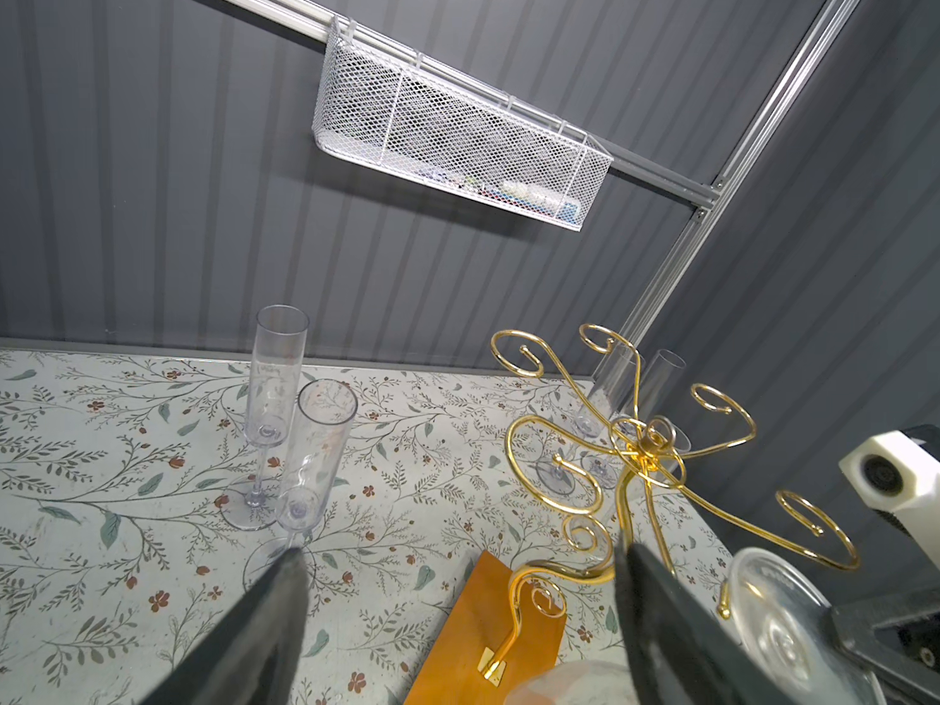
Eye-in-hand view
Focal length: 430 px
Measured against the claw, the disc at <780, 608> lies right.
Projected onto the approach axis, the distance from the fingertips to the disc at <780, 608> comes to 4.9 cm.
